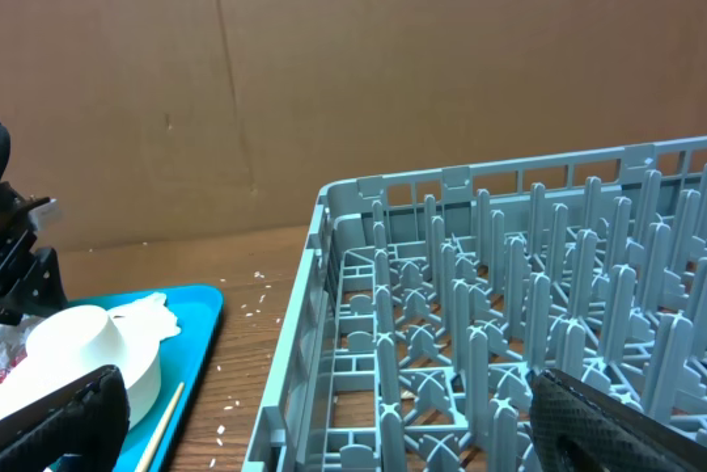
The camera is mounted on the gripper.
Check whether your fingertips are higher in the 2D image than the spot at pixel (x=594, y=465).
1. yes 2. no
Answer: 1
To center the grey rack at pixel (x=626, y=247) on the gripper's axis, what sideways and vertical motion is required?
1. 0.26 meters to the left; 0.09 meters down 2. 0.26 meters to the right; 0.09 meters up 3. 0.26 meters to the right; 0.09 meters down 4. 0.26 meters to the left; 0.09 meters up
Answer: 3
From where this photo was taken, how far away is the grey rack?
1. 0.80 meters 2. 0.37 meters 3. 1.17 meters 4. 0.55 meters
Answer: 2
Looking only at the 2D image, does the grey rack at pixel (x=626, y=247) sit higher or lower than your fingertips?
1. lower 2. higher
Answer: 2
